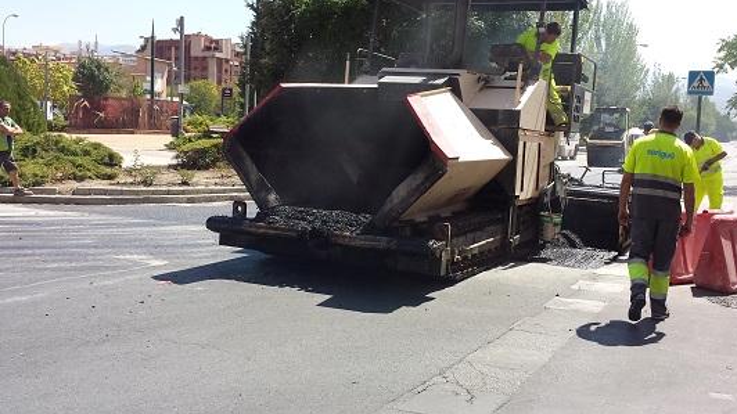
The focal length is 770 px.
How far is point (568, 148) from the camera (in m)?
9.637
